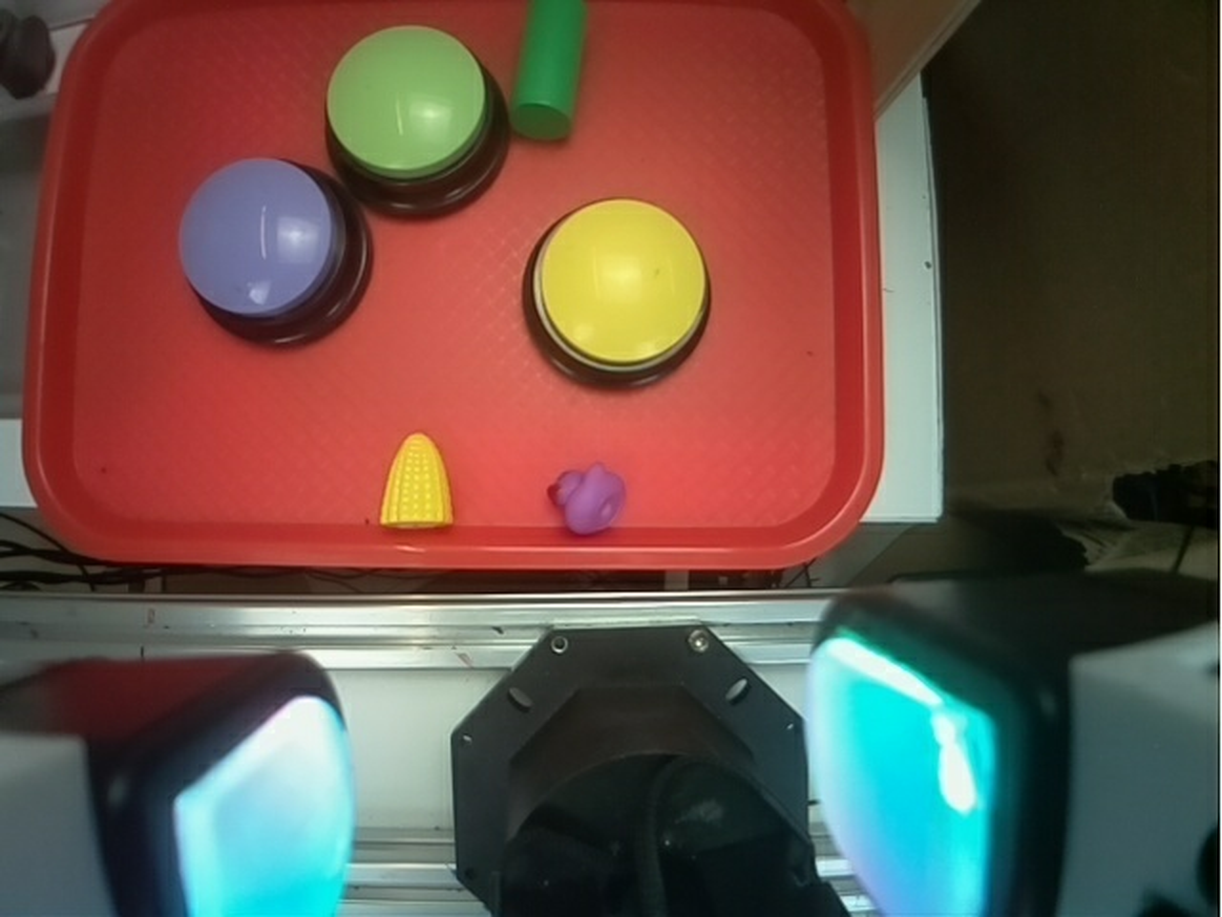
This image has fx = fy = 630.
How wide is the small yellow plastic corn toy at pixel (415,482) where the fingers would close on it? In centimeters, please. About 2.7 centimeters
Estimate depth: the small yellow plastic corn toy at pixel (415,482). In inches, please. About 10.8 inches
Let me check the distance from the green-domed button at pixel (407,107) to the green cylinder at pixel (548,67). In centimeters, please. About 6.7 centimeters
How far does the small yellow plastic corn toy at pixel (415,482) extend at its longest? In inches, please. About 1.7 inches
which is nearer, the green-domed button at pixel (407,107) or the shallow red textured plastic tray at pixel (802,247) The green-domed button
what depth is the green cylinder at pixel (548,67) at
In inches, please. About 11.0 inches
